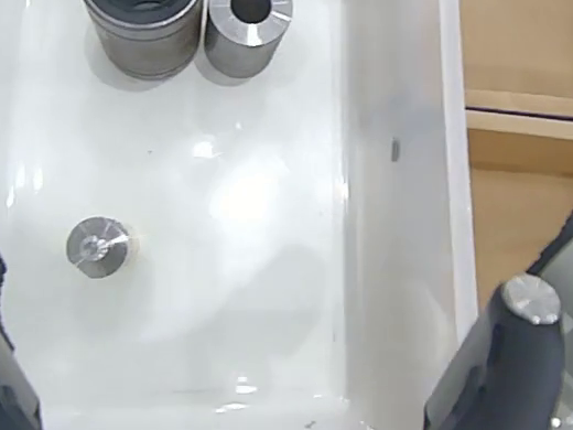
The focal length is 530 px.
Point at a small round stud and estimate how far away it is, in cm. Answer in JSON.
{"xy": [97, 248], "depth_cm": 21.1}
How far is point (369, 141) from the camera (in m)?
0.26
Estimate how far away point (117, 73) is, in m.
0.27
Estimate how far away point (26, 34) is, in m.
0.27
